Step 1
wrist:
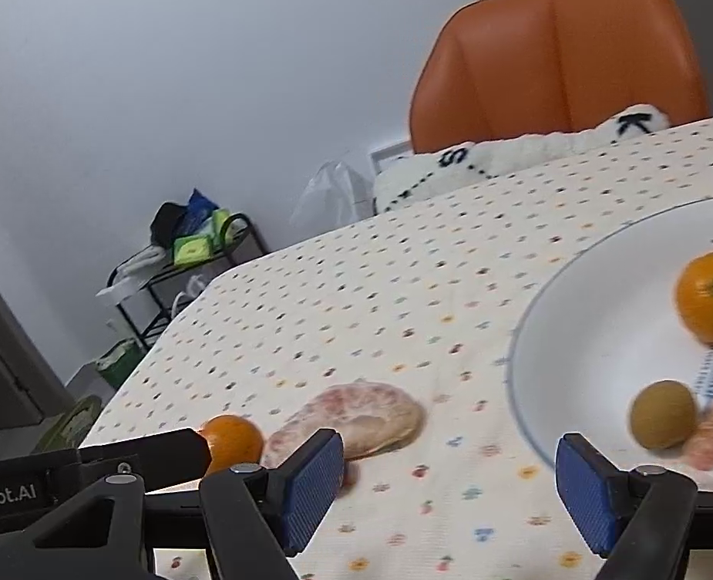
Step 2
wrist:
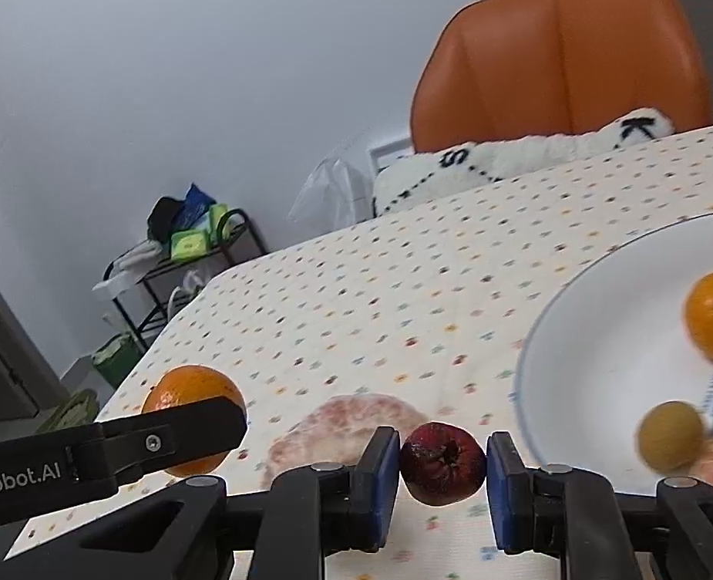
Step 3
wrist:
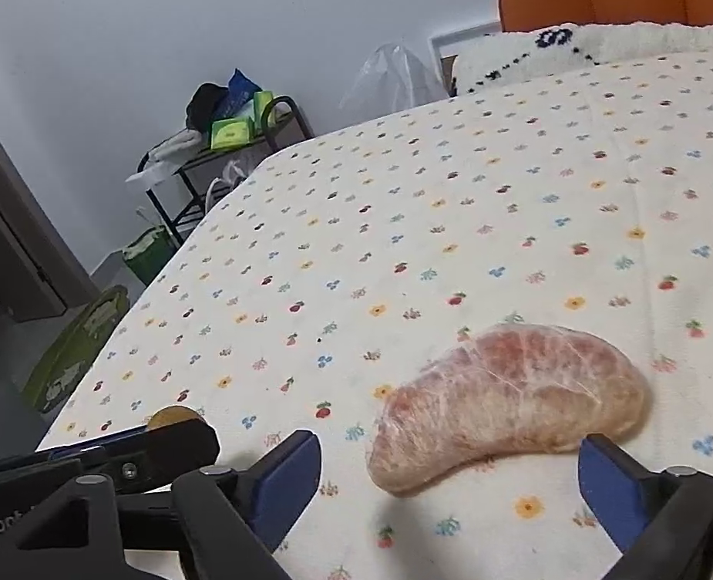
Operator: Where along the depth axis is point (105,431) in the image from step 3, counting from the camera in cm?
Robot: Maybe 29 centimeters.
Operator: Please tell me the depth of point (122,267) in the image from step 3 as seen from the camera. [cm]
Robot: It's 268 centimeters away.
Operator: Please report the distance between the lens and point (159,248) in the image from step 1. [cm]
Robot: I'd say 207 centimeters.
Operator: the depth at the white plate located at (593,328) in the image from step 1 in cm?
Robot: Its depth is about 26 centimeters.
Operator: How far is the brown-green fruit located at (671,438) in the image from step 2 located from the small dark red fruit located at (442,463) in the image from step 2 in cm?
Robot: Roughly 11 centimeters.
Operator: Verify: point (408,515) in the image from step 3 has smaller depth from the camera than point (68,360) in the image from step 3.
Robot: yes
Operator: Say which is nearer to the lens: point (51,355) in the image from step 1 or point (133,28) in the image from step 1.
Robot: Pretty sure it's point (133,28) in the image from step 1.
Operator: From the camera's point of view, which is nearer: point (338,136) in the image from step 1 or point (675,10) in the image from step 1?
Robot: point (675,10) in the image from step 1
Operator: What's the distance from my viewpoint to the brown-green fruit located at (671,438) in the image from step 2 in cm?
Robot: Roughly 18 centimeters.
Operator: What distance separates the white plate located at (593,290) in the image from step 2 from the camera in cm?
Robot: Looks like 26 centimeters.
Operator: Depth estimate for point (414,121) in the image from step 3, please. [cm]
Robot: It's about 44 centimeters away.
